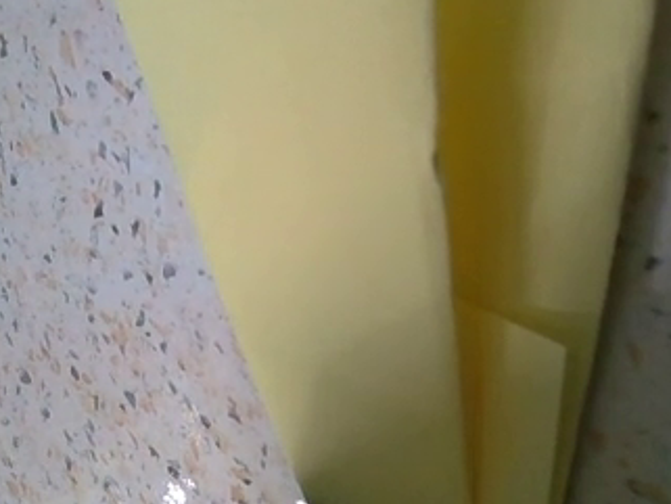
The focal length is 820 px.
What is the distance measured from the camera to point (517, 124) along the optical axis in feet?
0.21

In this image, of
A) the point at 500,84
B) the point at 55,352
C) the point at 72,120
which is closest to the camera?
the point at 500,84

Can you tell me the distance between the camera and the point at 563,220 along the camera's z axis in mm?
63

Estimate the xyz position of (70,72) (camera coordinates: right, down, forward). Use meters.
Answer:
(-0.037, -0.025, 0.110)

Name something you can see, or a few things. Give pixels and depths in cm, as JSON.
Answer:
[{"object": "paper", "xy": [329, 120], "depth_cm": 7.6}]

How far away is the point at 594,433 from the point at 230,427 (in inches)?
1.98

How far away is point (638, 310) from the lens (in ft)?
0.20

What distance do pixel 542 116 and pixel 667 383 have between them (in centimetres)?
2.2

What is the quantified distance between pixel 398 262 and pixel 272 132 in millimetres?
19

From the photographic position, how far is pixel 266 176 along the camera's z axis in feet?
0.28

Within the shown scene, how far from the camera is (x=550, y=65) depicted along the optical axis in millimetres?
60

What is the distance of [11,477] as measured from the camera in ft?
0.54

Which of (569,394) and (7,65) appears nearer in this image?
(569,394)

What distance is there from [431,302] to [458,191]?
11 millimetres

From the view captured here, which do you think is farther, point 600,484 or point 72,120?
point 72,120

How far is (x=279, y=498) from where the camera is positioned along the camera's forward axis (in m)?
0.10

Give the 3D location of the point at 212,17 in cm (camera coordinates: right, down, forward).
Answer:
(-1.3, -2.4, 8.4)

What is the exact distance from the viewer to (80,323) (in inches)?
4.94
